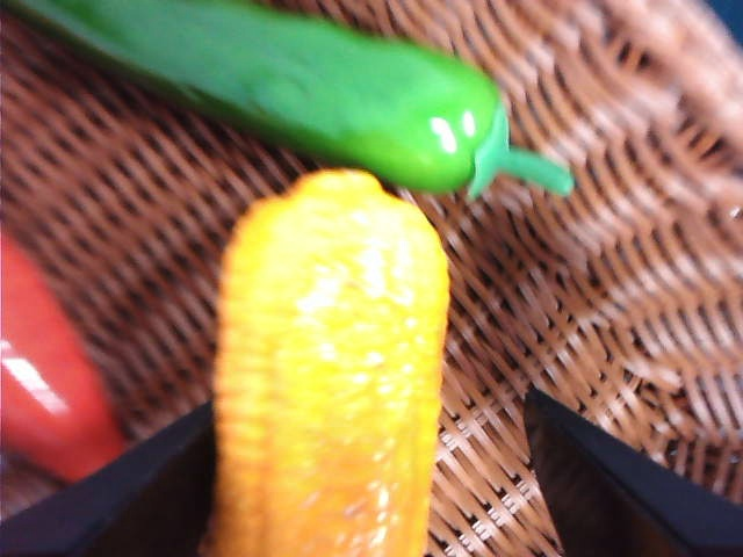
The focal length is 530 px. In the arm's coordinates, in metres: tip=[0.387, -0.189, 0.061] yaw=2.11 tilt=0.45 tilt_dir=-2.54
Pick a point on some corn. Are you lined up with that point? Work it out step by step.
Corn: at (331, 371)
Where the gripper would land: (384, 405)
Offset right in the image ≈ -0.008 m
Offset up in the image ≈ 0.010 m
Image right, in the arm's axes = (cos(yaw), sin(yaw)) = (cos(2.11), sin(2.11)) = (-0.513, 0.858)
Image up, in the arm's axes = (-sin(yaw), cos(yaw)) = (-0.858, -0.513)
Move = offset right * image right + offset up * image up = -0.008 * (-0.513, 0.858) + 0.010 * (-0.858, -0.513) = (-0.004, -0.012) m
Goal = tip + move = (0.387, -0.189) + (-0.004, -0.012) = (0.383, -0.201) m
Distance to move = sqrt((-0.004)^2 + (-0.012)^2) = 0.013 m
Lined up (within 0.02 m)? 0.013 < 0.02, so yes
